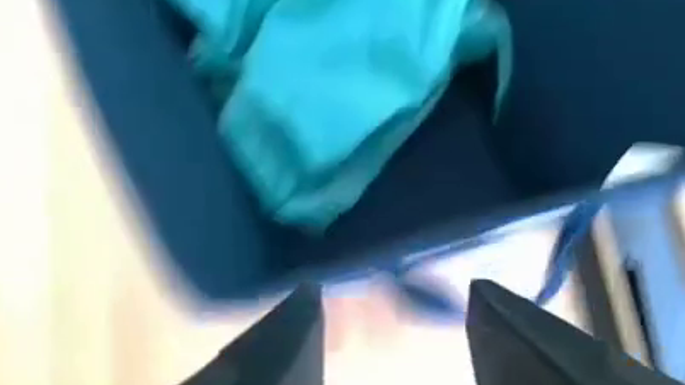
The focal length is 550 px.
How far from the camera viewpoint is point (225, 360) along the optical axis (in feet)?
0.228

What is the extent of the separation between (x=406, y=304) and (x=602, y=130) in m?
0.199

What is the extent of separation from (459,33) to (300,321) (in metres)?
0.374

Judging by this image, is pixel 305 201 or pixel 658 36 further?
pixel 305 201

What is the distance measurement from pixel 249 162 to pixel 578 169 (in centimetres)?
22.8

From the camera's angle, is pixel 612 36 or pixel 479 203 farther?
pixel 479 203

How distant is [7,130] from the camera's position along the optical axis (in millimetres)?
492

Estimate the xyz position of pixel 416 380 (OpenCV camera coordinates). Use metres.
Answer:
(0.059, 0.149, 0.429)

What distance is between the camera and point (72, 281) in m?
0.451

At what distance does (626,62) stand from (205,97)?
0.892 ft

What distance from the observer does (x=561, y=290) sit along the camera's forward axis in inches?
17.59

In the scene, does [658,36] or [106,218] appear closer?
[658,36]

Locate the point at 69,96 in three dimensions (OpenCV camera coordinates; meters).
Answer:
(-0.247, -0.086, 0.501)

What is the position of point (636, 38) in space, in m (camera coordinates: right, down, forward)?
(0.159, -0.083, 0.302)

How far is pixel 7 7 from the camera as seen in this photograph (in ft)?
1.736

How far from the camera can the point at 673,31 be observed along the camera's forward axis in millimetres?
278

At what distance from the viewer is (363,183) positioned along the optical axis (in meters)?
0.419

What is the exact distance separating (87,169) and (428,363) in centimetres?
33.3

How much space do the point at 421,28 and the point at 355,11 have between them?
0.163ft

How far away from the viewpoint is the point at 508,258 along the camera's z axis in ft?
1.505

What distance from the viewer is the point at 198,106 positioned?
37.7 centimetres
